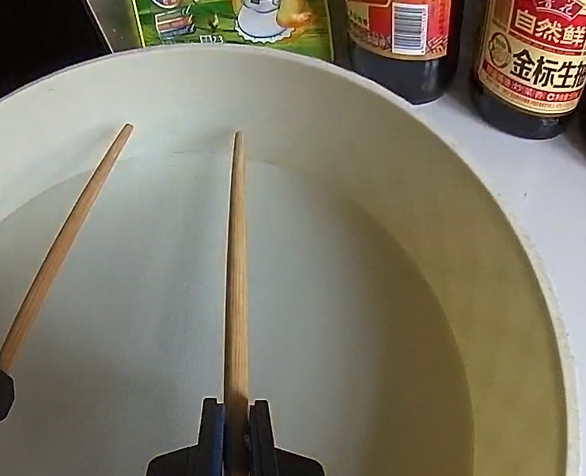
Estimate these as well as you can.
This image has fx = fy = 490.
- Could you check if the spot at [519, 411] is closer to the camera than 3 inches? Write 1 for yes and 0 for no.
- 0
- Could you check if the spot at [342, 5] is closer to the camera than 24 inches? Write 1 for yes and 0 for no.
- 1
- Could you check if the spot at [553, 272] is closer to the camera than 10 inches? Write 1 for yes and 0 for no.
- 1
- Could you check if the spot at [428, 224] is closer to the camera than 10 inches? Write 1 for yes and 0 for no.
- 1
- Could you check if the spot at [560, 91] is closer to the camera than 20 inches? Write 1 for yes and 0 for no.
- 1
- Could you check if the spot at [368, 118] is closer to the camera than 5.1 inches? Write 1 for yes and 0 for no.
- 0
